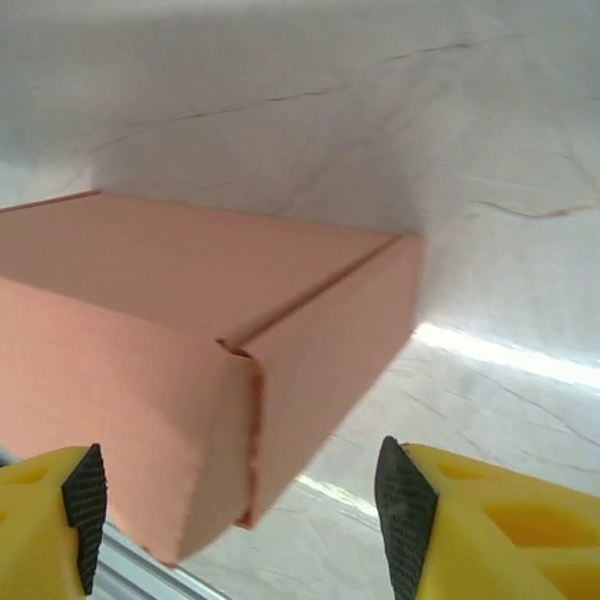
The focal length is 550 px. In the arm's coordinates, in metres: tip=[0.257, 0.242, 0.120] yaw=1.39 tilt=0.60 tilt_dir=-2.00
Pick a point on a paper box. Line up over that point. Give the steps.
Paper box: at (197, 341)
Where the gripper would land: (281, 431)
Offset right in the image ≈ -0.012 m
Offset up in the image ≈ 0.020 m
Image right, in the arm's axes = (cos(yaw), sin(yaw)) = (cos(1.39), sin(1.39)) = (0.180, 0.984)
Image up, in the arm's axes = (-sin(yaw), cos(yaw)) = (-0.984, 0.180)
Move = offset right · image right + offset up · image up = -0.012 · (0.180, 0.984) + 0.020 · (-0.984, 0.180) = (-0.022, -0.008) m
Goal = tip + move = (0.257, 0.242) + (-0.022, -0.008) = (0.235, 0.234) m
Distance to move = √((-0.022)² + (-0.008)²) = 0.023 m
Lined up before moving (within 0.02 m)? 0.023 ≥ 0.02, so no
